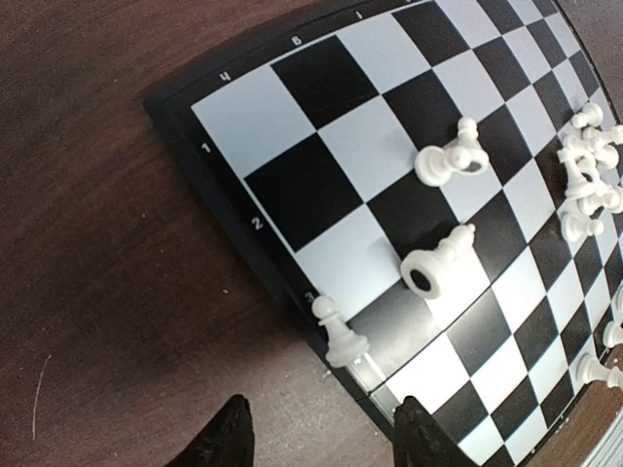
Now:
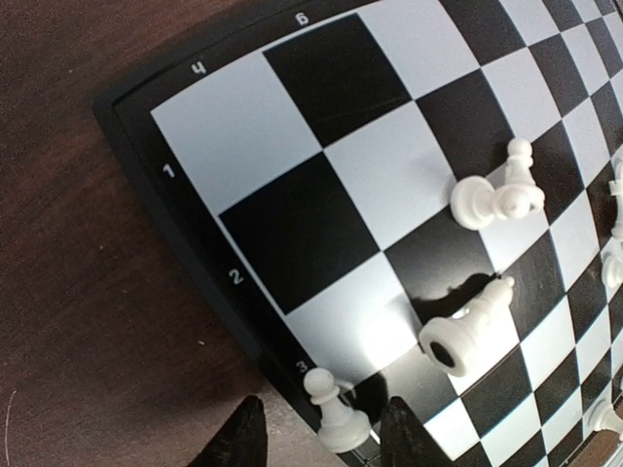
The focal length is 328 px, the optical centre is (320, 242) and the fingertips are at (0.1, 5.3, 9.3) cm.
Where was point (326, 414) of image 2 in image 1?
[331, 333]
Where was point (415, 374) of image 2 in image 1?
[401, 305]
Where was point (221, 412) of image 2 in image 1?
[241, 357]
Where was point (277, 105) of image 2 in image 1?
[282, 101]
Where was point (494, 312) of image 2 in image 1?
[461, 250]
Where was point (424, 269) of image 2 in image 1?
[400, 218]
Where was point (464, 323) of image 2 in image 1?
[436, 253]
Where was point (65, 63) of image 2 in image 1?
[109, 75]
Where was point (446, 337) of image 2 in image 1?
[422, 262]
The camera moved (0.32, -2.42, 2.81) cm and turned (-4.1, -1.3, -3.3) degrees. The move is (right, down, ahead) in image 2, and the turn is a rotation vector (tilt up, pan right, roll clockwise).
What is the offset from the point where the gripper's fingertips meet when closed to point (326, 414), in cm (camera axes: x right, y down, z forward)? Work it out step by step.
Match in image 1: (331, 333)
Lens distortion: too large to triangulate
Estimated depth ≈ 8.3 cm
Right of the camera ≈ 0.2 cm
Down from the camera ≈ 4.8 cm
From the fingertips = (right, down, depth) - fingertips = (0.2, 4.8, 8.3) - (0.1, 5.3, 9.3) = (0.1, -0.5, -1.0) cm
If I closed now, would that point be between the fingertips? yes
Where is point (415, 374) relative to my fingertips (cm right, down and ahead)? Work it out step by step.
Match in image 1: (401, 305)
Lens distortion: too large to triangulate
Estimated depth ≈ 9.7 cm
Right of the camera ≈ 3.0 cm
Down from the camera ≈ 4.2 cm
From the fingertips = (right, down, depth) - fingertips = (3.0, 4.2, 9.7) - (0.1, 5.3, 9.3) = (2.9, -1.1, 0.4) cm
If I closed now, would that point be between the fingertips? maybe
